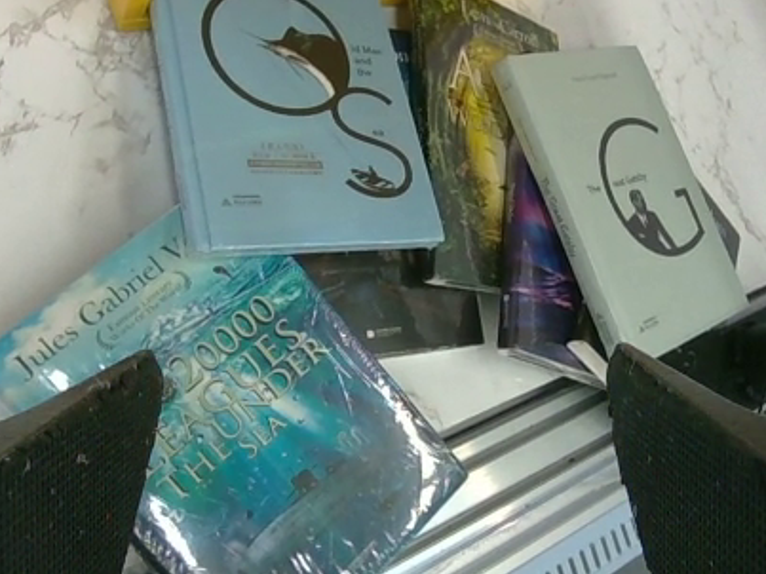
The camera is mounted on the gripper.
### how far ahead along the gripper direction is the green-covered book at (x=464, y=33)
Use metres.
Measured along the approach axis, the fingertips are short of the green-covered book at (x=464, y=33) by 0.370 m.

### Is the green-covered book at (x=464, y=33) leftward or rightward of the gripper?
Relative to the end effector, the green-covered book at (x=464, y=33) falls on the right.

